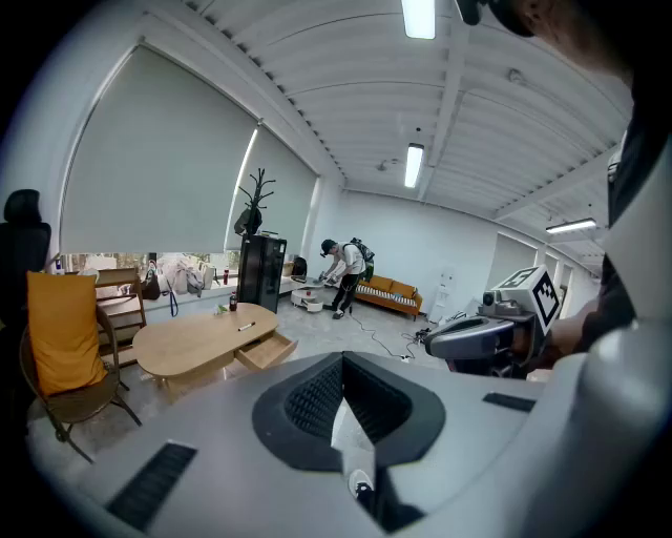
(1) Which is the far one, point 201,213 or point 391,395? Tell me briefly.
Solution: Point 201,213, I'd say.
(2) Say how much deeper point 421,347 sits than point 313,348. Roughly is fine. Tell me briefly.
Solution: Point 421,347 sits 39 centimeters further back.
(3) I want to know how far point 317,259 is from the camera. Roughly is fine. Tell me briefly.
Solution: 366 centimeters from the camera.
